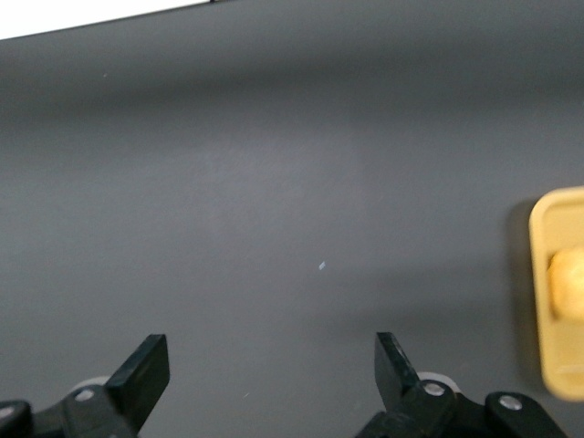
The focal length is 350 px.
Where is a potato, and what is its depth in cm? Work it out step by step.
Pixel: (570, 284)
Opposite edges: (565, 249), (565, 320)
Size in the image = 320 - 249 = 71 px
Actual size ≈ 8.8 cm
Depth = focal length × actual size / size in the image = 350 × 8.8 / 71 = 43.4 cm
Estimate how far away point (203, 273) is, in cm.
51.4
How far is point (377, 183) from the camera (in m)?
0.486
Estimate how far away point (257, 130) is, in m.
0.498
